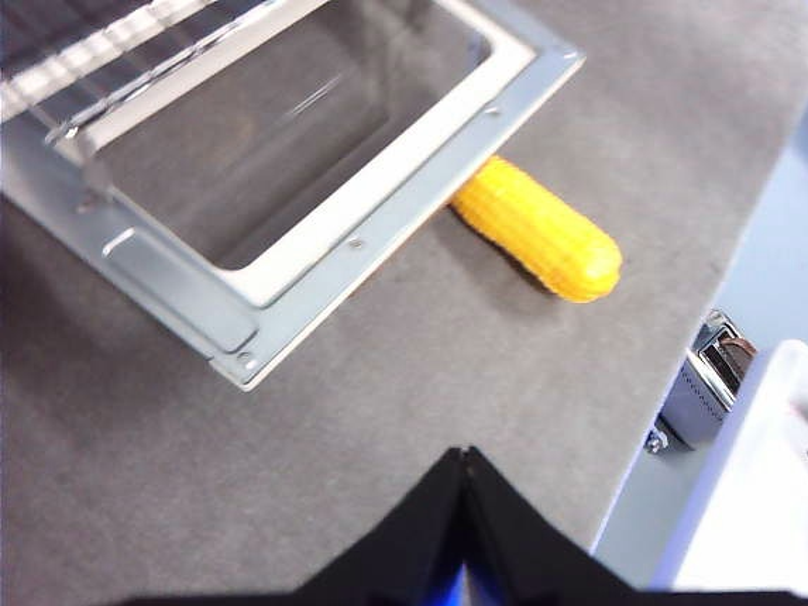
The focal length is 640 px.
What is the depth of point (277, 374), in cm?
33.1
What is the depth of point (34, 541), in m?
0.271
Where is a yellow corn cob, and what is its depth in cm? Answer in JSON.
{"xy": [559, 245], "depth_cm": 37.5}
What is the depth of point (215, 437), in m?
0.311
